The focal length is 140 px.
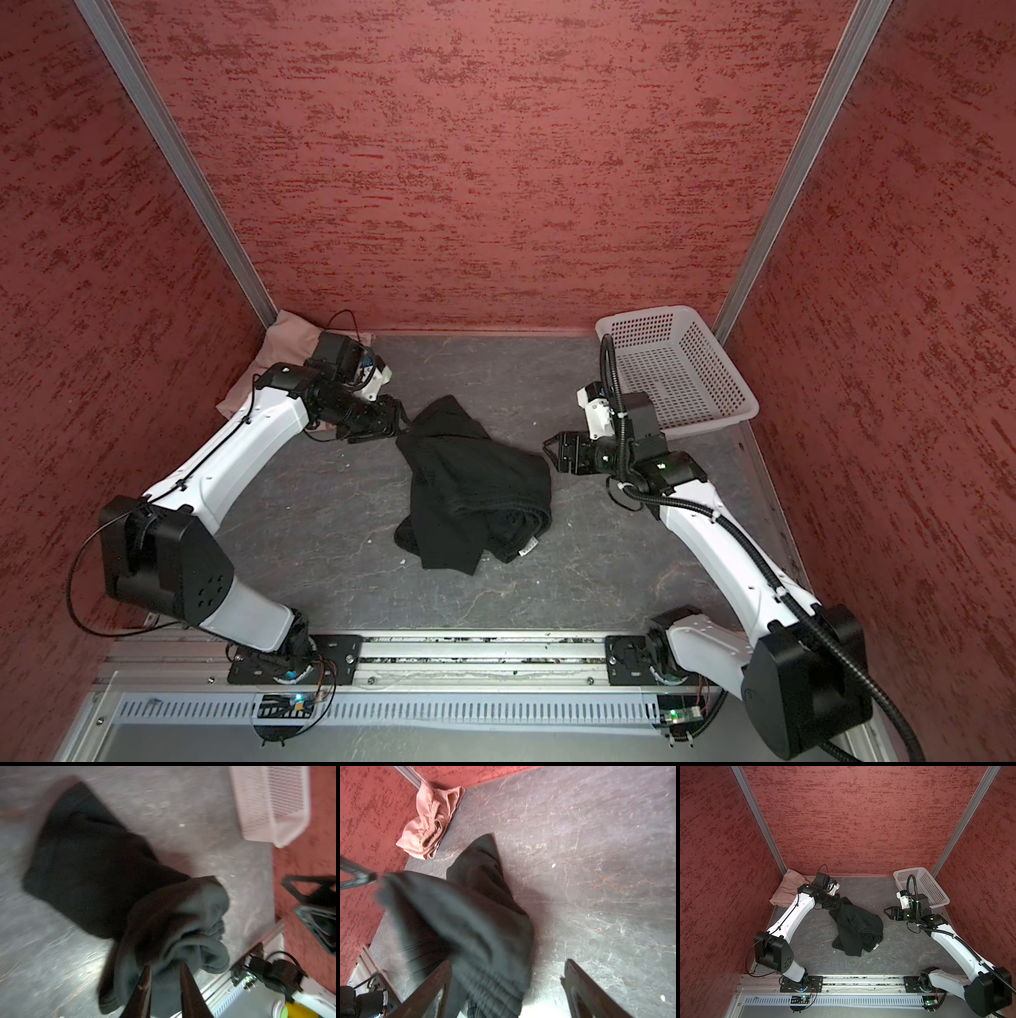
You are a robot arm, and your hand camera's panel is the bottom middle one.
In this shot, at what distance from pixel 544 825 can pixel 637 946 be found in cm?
27.6

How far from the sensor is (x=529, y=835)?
0.351 m

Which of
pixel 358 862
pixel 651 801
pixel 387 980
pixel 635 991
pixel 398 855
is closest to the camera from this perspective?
pixel 635 991

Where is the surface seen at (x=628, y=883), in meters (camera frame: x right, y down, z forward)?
(0.194, -0.013, 0.233)

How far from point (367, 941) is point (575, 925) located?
83.8 centimetres

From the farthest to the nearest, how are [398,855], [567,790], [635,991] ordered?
[398,855], [567,790], [635,991]

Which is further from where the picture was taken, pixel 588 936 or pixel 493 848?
pixel 493 848

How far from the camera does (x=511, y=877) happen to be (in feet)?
1.126

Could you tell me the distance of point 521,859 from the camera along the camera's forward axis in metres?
0.344

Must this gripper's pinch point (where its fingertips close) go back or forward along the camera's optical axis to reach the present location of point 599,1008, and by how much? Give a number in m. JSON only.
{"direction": "back", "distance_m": 0.033}

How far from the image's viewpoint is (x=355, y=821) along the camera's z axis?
51.7 centimetres

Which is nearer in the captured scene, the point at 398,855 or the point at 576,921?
the point at 576,921

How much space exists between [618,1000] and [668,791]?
325mm

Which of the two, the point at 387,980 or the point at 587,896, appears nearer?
the point at 587,896

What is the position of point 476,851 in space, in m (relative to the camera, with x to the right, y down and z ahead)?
(-0.091, -0.108, 0.398)

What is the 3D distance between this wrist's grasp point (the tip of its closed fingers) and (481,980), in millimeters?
165

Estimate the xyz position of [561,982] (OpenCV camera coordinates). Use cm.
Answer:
(8.9, 14.0, 23.9)

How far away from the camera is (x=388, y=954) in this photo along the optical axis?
0.505m

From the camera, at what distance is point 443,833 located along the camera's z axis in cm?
53.8

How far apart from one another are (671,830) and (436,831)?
2.116ft

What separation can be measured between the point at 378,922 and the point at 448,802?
589mm

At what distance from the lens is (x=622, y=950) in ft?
0.705

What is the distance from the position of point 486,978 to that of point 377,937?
609 mm

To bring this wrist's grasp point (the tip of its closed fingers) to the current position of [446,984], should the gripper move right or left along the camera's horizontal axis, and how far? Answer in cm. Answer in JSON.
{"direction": "left", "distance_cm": 3.5}

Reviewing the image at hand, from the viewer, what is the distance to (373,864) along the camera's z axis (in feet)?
1.914

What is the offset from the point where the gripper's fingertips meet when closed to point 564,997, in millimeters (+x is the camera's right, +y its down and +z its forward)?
(94, 109, 137)

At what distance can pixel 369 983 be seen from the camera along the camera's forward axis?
479 mm
